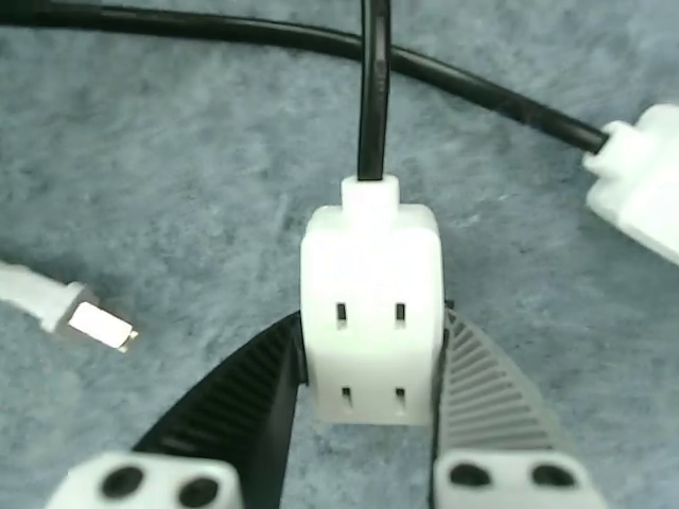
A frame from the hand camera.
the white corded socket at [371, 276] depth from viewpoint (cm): 10.2
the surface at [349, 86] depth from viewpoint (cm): 11.1
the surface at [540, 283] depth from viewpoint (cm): 13.1
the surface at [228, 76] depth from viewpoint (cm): 11.2
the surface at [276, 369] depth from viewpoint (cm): 10.5
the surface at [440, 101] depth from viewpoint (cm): 11.1
